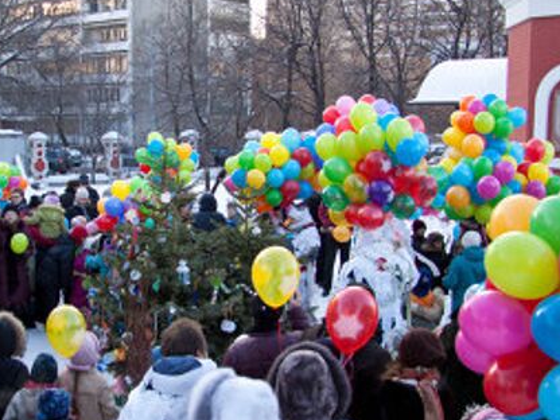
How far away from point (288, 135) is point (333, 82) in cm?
2790

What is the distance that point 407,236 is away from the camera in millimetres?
8663

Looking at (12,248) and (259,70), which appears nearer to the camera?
(12,248)

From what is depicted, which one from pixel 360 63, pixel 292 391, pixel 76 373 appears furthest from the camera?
pixel 360 63

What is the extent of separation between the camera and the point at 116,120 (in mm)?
41204

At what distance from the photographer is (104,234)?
9.31m

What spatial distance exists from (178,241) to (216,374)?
3741 millimetres

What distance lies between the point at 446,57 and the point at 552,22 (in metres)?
21.1

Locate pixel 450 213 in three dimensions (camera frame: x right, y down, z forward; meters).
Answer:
(1.99, 0.04, 10.02)

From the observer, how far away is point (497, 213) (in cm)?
375

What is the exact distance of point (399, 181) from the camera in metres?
8.37

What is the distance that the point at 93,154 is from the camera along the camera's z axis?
38.3 m

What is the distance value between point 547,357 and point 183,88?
3079 cm

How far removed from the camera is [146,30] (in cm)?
4438

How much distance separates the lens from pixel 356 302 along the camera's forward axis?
436 cm

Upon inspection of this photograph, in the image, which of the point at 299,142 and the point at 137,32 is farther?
the point at 137,32

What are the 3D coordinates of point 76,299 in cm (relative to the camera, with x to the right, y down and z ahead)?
(-242, 106, 966)

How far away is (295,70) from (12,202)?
20.2 m

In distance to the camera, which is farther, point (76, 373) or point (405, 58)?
point (405, 58)

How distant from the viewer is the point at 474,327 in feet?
10.9

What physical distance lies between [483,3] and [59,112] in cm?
1956

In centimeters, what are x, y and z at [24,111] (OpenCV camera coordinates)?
(-1285, -501, 4088)

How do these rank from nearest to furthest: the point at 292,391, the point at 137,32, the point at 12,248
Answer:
the point at 292,391
the point at 12,248
the point at 137,32
